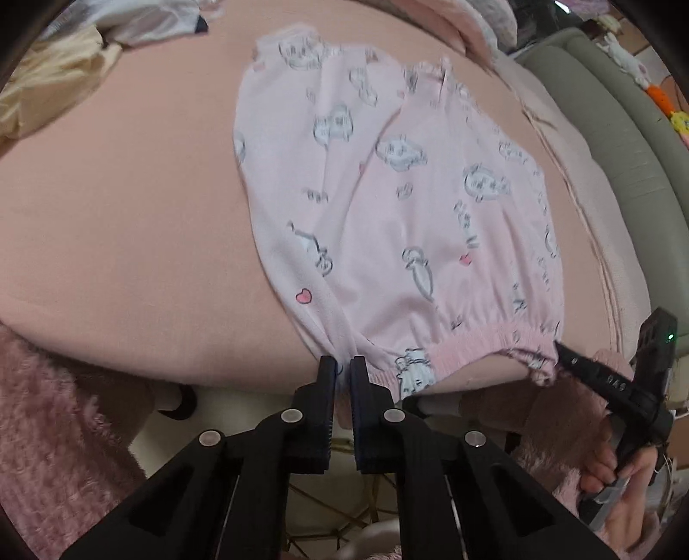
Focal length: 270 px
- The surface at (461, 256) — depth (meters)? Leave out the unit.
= 0.157
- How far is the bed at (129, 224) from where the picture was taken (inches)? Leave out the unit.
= 3.7
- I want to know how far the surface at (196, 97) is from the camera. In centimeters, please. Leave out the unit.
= 12.1
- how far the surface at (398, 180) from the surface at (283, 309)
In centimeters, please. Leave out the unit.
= 10.9
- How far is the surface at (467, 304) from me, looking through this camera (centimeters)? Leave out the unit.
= 15.0
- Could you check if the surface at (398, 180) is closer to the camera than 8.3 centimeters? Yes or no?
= no
